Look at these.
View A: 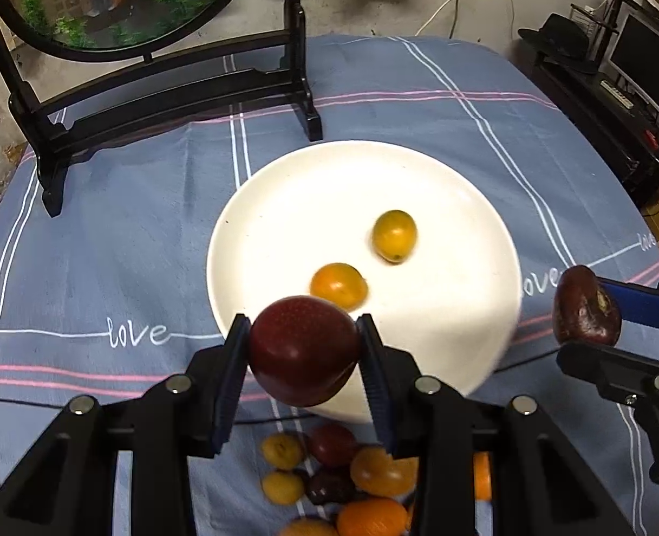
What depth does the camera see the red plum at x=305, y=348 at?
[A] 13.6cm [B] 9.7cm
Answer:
[B]
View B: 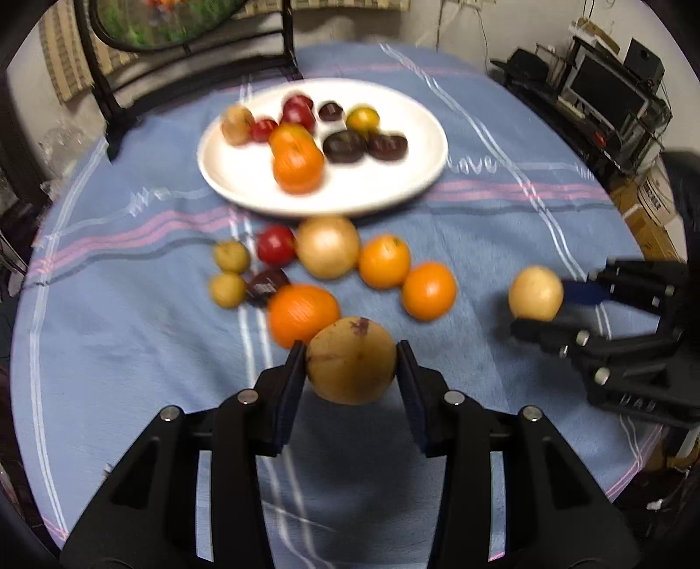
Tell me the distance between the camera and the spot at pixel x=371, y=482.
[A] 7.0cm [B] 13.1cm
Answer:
[B]
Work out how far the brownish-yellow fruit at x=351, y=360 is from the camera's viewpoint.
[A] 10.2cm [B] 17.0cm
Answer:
[A]
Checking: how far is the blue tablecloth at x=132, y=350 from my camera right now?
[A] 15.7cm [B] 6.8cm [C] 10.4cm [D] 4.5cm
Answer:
[A]
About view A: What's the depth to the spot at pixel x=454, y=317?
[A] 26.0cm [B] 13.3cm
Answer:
[A]
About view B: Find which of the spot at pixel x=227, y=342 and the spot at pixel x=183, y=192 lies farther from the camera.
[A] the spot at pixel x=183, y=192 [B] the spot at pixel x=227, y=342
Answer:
[A]
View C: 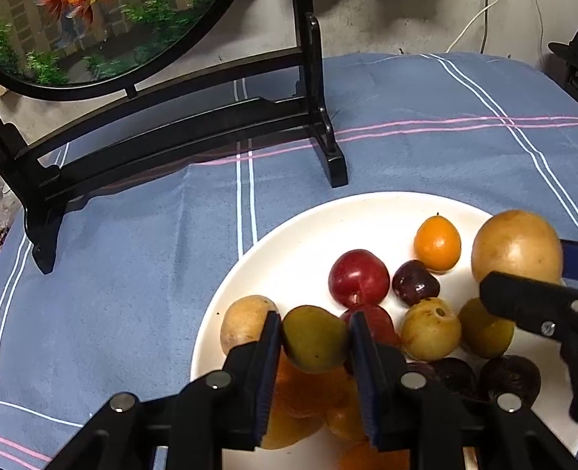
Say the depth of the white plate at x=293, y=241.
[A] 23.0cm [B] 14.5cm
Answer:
[A]
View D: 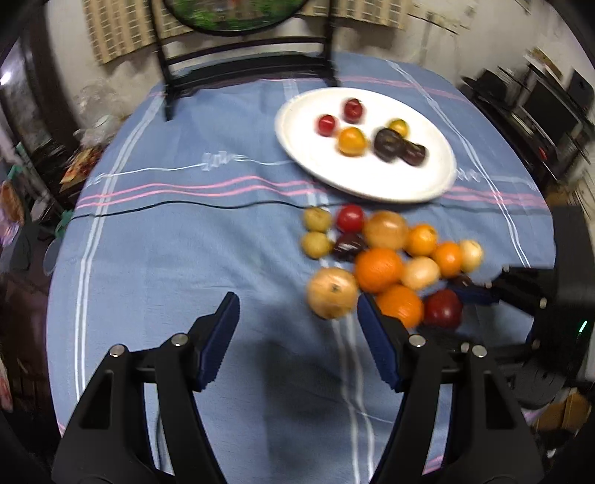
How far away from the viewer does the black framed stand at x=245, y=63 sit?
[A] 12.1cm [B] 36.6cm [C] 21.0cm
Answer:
[B]
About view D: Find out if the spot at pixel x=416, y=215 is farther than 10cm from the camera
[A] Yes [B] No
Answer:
[A]
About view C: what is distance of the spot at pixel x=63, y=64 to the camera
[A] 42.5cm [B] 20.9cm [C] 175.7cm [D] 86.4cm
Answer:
[B]
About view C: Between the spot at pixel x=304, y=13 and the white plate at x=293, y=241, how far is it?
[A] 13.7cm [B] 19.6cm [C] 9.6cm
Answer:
[B]
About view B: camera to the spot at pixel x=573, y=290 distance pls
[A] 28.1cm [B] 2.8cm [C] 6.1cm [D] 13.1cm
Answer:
[D]
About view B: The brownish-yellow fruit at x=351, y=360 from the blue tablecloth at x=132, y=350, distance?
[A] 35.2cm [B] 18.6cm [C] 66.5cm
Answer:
[B]
